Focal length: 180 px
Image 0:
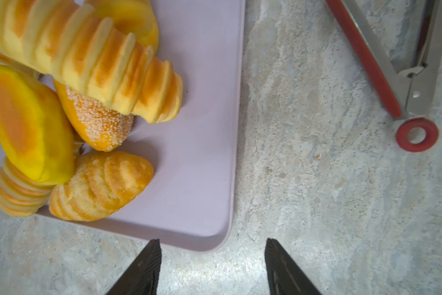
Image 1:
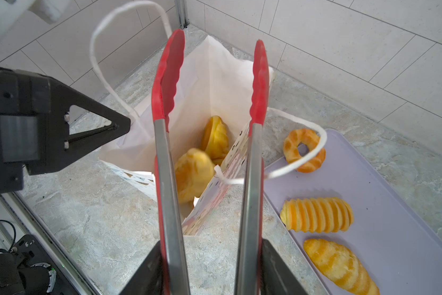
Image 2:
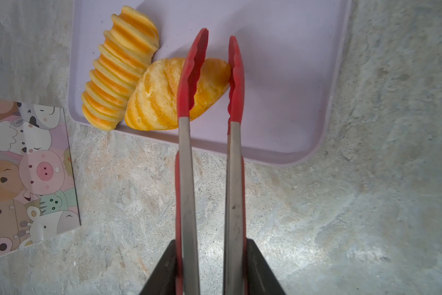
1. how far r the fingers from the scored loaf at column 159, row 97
5.1 inches
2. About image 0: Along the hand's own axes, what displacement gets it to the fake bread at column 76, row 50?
left by 3.5 inches, up by 3.5 inches, forward by 3.0 inches
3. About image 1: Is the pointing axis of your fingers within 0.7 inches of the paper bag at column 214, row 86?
no
